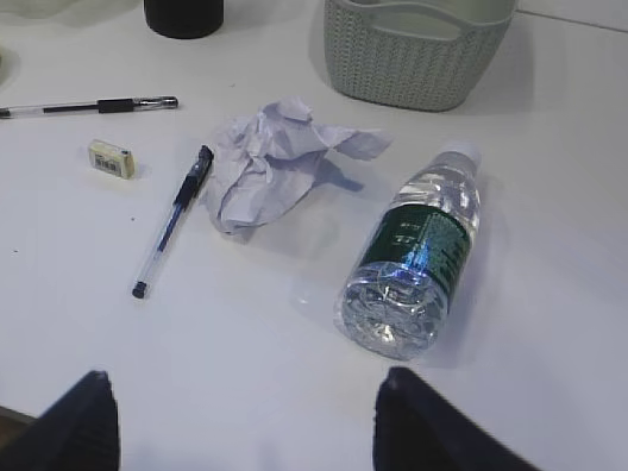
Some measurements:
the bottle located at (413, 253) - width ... 58 mm
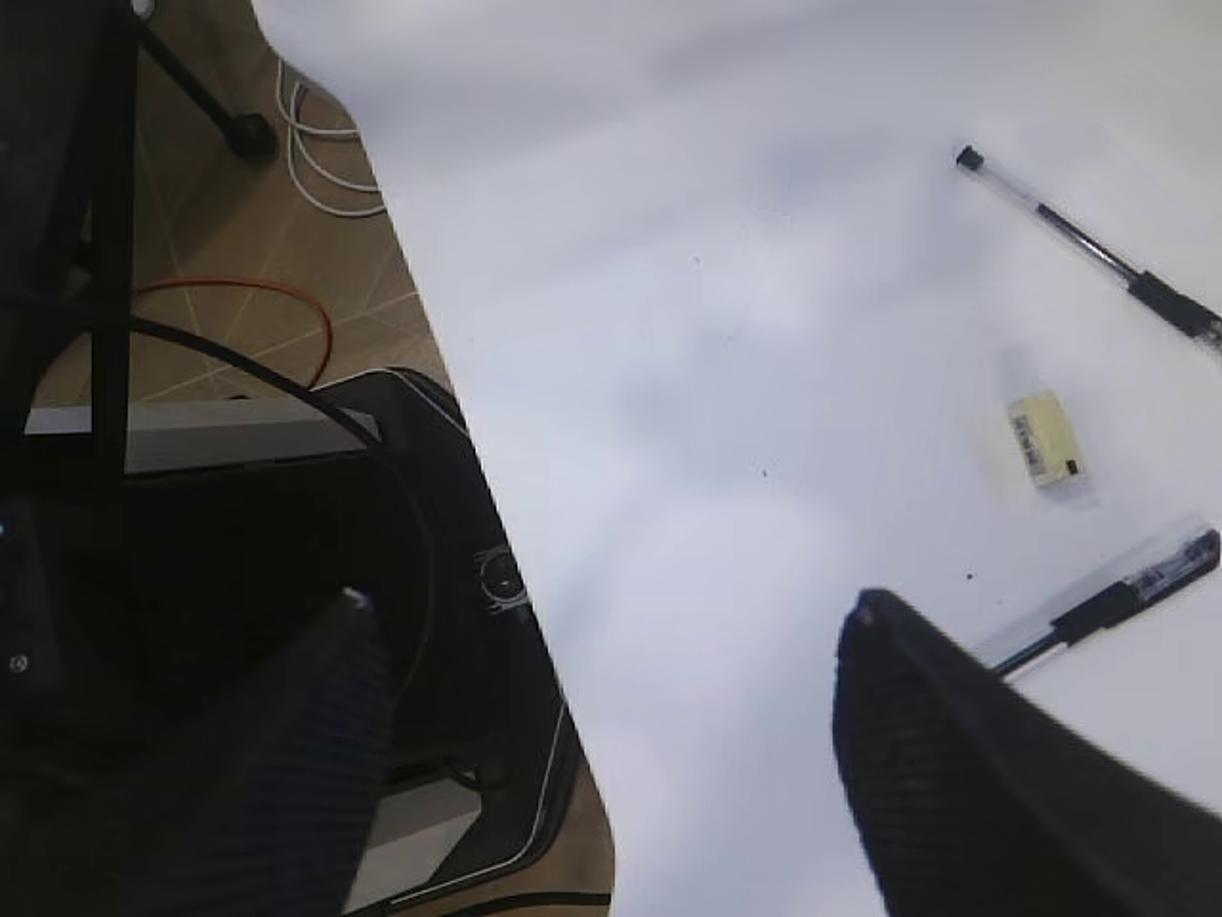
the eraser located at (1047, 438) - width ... 21 mm
